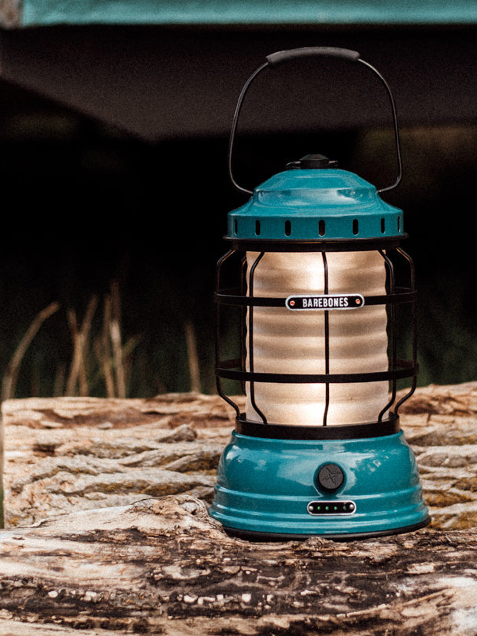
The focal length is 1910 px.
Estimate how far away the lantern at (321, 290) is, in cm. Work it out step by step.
Edges: (321, 46), (321, 538)
Physical size ≈ 30.1 cm
Size in pixels = 538 − 46 = 492 px
Depth = focal length × physical size / size in pixels = 1910 × 30.1 / 492 = 116.9 cm
